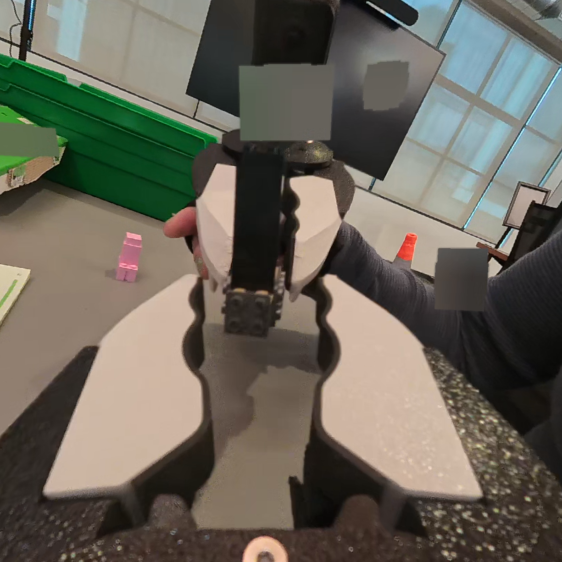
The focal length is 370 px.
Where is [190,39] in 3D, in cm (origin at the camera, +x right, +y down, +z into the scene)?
(-90.1, -228.4, 367.0)

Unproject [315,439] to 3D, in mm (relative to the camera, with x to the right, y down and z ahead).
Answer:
(6, 32, 72)

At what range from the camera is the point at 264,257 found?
136 mm

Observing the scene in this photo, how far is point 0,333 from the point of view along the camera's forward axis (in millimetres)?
209

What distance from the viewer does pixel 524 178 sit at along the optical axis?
199.35 inches

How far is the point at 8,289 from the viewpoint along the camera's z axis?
0.245 meters

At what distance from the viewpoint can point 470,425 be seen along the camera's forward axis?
74mm

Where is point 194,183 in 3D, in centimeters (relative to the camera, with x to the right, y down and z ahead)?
(-4.8, -5.1, 20.0)

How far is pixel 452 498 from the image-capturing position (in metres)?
0.061

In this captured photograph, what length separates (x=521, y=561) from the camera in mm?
53

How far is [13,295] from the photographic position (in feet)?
0.791

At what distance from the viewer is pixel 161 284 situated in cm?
35.3
